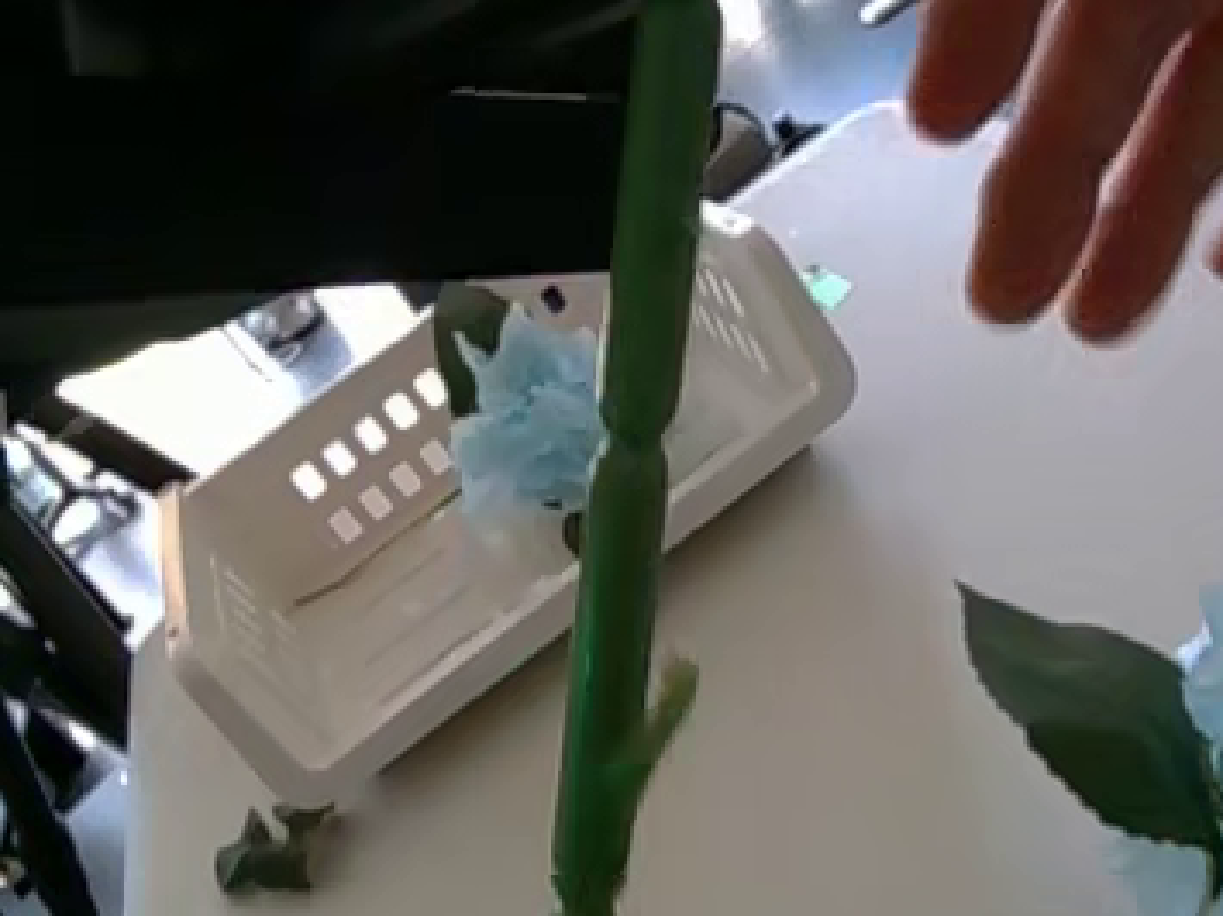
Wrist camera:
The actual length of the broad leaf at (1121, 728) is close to 0.092 m.
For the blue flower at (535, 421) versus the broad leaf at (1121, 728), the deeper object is the blue flower.
